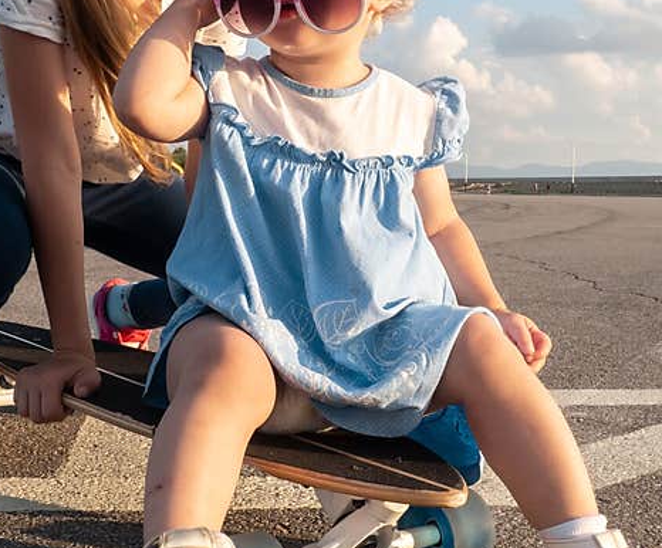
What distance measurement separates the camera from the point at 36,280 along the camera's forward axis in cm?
731

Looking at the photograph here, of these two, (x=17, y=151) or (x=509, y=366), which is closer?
(x=509, y=366)

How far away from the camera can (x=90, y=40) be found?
9.08 feet

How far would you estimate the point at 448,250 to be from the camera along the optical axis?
259 centimetres

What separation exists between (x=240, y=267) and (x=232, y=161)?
265 millimetres

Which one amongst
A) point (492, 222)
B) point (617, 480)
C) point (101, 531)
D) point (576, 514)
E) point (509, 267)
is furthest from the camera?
point (492, 222)

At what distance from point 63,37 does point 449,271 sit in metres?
1.10

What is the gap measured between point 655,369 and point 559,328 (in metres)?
1.08

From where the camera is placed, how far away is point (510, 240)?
42.2 ft

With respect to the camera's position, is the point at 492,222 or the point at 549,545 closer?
the point at 549,545

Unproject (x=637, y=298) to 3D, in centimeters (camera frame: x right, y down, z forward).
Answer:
(183, 15, 676)

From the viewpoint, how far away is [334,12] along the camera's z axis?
226 centimetres

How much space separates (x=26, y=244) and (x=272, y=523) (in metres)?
0.99

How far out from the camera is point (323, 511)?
7.86 ft

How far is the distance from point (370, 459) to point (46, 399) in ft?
2.70

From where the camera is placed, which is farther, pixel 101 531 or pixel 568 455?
pixel 101 531

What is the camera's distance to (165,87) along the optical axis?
226 centimetres

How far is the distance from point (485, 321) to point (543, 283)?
18.8ft

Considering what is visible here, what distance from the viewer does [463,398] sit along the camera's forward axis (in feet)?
6.72

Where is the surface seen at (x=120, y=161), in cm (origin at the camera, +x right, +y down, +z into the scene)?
(-62, -33, 328)

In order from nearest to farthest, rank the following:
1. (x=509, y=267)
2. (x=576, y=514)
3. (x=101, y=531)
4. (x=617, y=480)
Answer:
(x=576, y=514) < (x=101, y=531) < (x=617, y=480) < (x=509, y=267)

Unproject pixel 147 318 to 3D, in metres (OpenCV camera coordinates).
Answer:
(-0.61, 0.15, 3.71)

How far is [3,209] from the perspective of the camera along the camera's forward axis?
9.24ft
